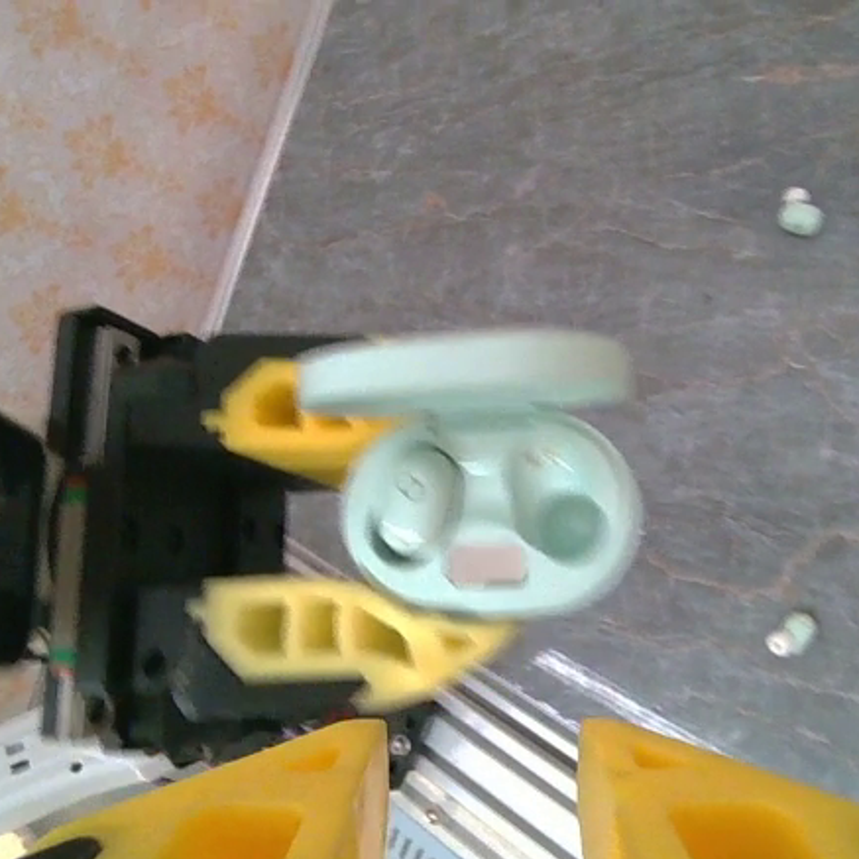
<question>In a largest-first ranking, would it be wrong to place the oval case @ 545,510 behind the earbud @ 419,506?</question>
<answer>Yes.</answer>
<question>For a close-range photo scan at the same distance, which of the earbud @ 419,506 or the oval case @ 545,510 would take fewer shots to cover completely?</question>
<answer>The earbud.</answer>
